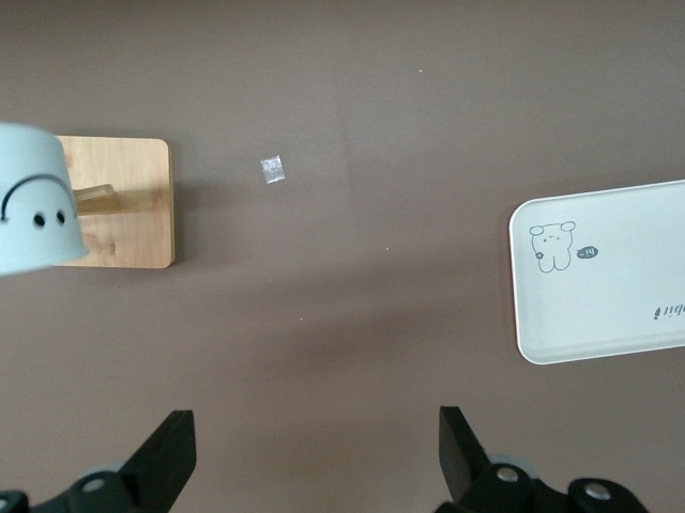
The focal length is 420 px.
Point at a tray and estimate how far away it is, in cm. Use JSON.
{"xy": [597, 257], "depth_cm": 53.3}
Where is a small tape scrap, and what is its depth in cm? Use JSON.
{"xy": [272, 166], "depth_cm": 51.2}
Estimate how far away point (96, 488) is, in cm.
10.1
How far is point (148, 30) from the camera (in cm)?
48.7
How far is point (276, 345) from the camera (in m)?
0.546
